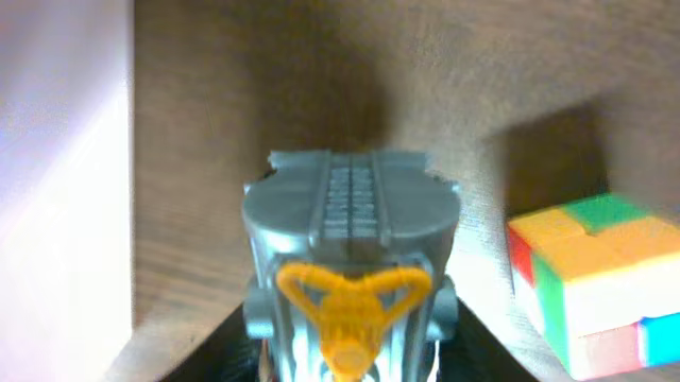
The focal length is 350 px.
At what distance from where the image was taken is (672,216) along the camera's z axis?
0.166m

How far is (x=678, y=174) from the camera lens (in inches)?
6.26

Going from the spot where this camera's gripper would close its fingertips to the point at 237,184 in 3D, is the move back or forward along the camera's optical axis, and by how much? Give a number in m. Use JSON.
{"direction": "forward", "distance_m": 0.071}

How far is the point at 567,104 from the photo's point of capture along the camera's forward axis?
0.489 ft

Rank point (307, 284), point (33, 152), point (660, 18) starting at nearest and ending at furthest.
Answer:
point (307, 284), point (660, 18), point (33, 152)

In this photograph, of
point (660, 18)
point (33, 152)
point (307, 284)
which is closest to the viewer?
point (307, 284)

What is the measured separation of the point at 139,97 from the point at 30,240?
0.330ft

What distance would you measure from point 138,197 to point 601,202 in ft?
0.721

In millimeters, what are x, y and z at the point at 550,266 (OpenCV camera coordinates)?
(83, 30, 132)

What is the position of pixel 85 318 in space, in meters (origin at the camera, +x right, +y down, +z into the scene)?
(-0.143, 0.074, 0.194)

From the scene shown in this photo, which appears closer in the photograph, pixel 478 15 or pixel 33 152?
pixel 478 15

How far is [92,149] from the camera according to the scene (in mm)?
159

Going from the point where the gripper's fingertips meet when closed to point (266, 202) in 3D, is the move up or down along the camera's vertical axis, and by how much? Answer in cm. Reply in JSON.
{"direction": "up", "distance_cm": 3.2}

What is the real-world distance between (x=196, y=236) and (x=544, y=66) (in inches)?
7.06

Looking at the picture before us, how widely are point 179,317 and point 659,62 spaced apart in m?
0.262

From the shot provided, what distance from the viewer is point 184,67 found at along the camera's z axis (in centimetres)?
14.7

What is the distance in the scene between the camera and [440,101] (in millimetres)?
150

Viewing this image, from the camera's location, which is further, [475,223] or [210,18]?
[475,223]

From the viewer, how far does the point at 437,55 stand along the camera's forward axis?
0.143 meters

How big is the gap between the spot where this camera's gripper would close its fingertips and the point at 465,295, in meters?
0.116

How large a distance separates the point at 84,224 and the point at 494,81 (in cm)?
20.8

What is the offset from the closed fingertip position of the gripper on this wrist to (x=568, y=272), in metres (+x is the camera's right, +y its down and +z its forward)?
(0.086, -0.004, 0.031)

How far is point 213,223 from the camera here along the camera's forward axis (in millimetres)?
173

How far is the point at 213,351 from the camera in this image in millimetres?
65

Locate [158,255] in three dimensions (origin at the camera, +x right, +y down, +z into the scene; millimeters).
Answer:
(-94, 35, 181)

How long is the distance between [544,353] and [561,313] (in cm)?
8.8

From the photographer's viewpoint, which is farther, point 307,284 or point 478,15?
point 478,15
